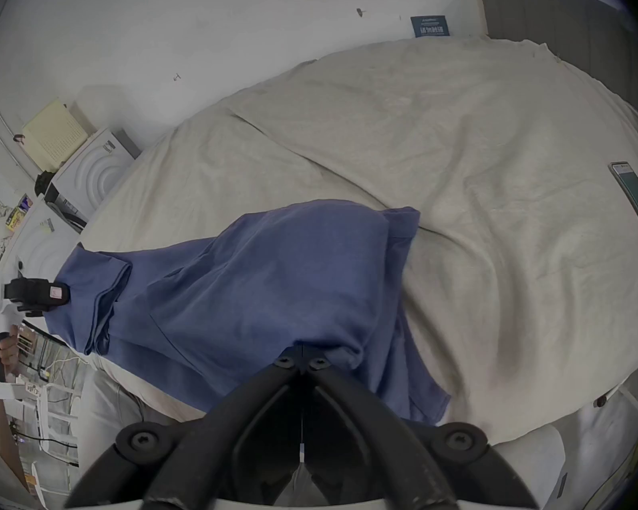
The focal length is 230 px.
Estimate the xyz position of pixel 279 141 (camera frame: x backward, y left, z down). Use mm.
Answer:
(-323, 59, -178)

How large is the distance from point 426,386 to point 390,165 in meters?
0.20

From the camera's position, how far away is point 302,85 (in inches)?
18.85

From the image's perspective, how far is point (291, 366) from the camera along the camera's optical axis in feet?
0.28

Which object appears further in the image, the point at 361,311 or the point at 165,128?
the point at 165,128

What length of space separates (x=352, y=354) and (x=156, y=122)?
164.6cm

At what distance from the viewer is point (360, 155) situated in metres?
0.24

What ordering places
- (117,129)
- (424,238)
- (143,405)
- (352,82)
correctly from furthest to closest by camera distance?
1. (117,129)
2. (352,82)
3. (143,405)
4. (424,238)

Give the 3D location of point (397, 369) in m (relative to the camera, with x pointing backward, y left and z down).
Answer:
(-0.117, -0.046, 0.066)

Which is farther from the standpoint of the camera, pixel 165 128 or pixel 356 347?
pixel 165 128

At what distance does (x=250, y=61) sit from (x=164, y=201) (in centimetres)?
93.2

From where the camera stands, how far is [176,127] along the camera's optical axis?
961mm

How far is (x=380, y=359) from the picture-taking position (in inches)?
4.42

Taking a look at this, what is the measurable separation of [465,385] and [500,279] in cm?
7.5

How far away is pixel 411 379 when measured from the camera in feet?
0.40

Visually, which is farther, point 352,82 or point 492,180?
point 352,82

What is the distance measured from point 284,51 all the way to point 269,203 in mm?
1020

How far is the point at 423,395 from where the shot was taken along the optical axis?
0.12 m

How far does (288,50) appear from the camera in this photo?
758mm

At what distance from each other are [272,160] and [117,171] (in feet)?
4.66

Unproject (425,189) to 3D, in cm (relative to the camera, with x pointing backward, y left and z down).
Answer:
(-18.9, -9.9, -5.9)

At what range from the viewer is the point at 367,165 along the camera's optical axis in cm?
23.1

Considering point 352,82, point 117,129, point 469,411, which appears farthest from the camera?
point 117,129
